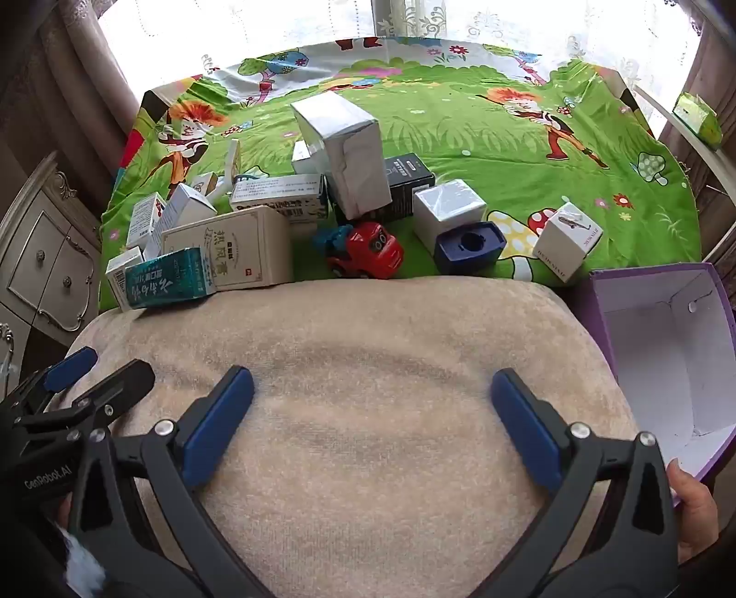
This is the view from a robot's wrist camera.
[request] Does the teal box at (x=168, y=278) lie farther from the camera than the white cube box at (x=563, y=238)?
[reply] No.
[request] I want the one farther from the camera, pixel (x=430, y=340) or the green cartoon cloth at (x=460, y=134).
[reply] The green cartoon cloth at (x=460, y=134).
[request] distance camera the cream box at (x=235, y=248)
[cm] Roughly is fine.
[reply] About 17 cm.
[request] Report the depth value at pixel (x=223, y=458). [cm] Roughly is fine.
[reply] About 7 cm.
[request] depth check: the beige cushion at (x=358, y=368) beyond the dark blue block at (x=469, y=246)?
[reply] No.
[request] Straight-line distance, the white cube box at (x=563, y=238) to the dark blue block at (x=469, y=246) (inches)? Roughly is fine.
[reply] About 3 in.
